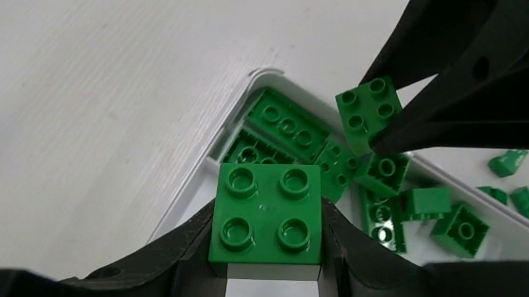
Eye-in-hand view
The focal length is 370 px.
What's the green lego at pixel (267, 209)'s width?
3.3 cm
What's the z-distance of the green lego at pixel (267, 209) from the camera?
10.8 cm
